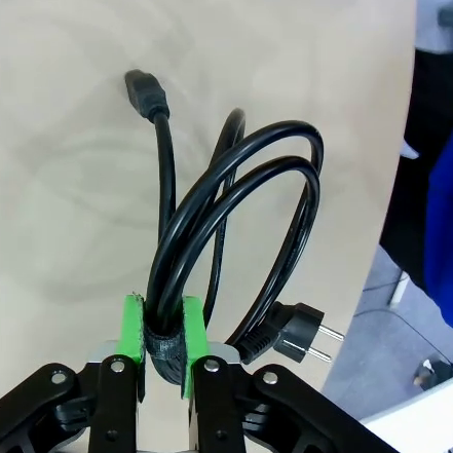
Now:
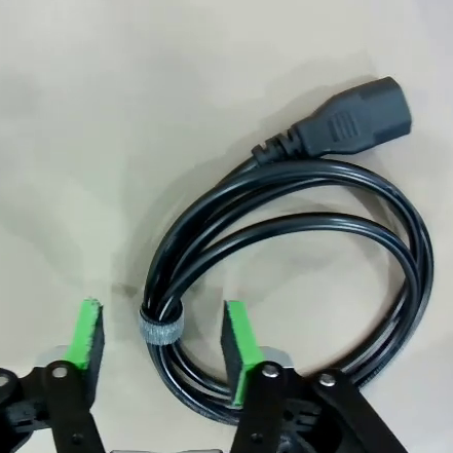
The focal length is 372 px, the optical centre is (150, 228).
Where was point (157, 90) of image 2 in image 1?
out of view
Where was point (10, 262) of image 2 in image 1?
out of view
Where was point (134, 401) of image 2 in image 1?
[24, 231]
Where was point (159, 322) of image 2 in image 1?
moved
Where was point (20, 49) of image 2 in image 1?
out of view
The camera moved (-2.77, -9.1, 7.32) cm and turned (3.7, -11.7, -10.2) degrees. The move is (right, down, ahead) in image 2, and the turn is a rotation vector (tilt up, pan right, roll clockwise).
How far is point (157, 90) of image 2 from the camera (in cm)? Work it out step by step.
Same point in image 1: out of view, so can't triangulate
Estimated depth ≈ 13.1 cm
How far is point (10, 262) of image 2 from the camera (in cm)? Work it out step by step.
Same point in image 1: out of view, so can't triangulate
Estimated depth ≈ 16.9 cm
